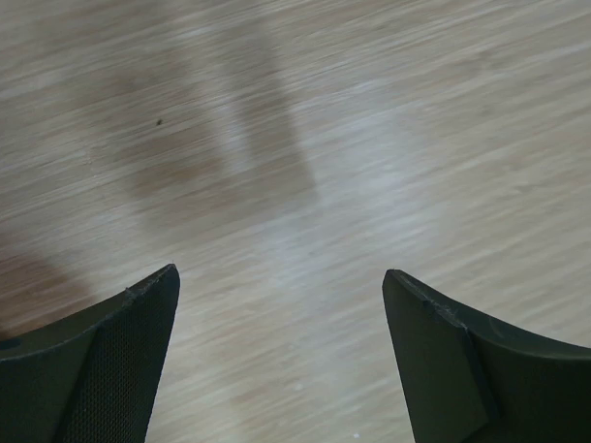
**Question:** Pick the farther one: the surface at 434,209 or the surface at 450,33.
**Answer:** That would be the surface at 434,209.

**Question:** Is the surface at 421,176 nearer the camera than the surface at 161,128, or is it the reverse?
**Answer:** That would be the surface at 161,128.

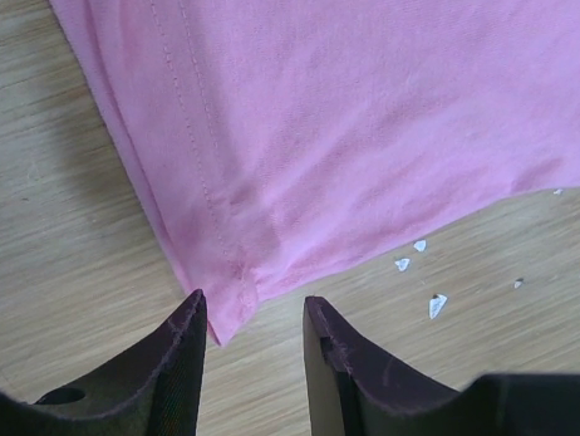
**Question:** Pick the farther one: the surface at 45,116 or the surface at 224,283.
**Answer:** That would be the surface at 224,283.

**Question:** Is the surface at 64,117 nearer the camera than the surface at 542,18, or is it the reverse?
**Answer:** That would be the surface at 64,117.

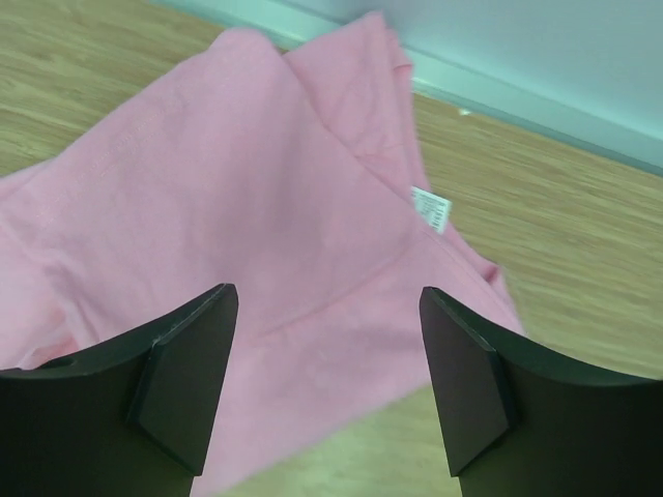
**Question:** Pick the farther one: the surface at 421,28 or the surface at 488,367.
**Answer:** That would be the surface at 421,28.

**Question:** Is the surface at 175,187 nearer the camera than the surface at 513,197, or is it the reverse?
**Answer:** That would be the surface at 175,187.

